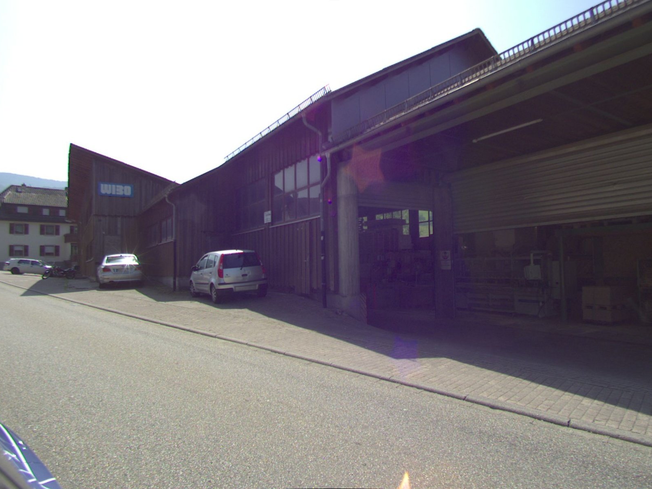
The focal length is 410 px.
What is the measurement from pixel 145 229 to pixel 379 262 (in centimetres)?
1405

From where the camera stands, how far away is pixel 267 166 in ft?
48.2

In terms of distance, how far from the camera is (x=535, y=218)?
11.1m

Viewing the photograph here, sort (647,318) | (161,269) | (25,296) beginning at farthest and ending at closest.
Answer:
1. (161,269)
2. (25,296)
3. (647,318)

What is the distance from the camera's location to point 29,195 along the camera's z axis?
2449 inches

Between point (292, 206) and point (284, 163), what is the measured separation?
1.54 metres

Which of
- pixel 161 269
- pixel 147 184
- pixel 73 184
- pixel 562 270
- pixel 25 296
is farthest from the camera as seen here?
pixel 73 184

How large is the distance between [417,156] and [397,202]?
1865 millimetres

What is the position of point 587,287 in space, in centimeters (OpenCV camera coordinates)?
(783, 124, 1199)

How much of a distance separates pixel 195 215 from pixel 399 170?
8982mm

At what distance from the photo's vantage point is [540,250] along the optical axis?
14.6m

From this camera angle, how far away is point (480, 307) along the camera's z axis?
15.1 meters

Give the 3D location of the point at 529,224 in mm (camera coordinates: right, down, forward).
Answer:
(5657, -542, 11145)

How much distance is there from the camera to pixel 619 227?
35.6ft

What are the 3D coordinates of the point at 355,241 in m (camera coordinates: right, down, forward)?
(0.77, -0.08, 10.69)

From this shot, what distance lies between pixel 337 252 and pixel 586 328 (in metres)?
7.24

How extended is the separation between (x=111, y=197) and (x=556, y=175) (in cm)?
2147

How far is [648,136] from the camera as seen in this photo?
339 inches

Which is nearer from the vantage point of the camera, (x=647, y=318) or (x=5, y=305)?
(x=647, y=318)

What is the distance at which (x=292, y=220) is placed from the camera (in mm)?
13159

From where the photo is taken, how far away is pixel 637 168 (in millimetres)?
8961

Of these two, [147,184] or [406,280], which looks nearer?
[406,280]

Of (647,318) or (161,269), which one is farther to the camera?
(161,269)
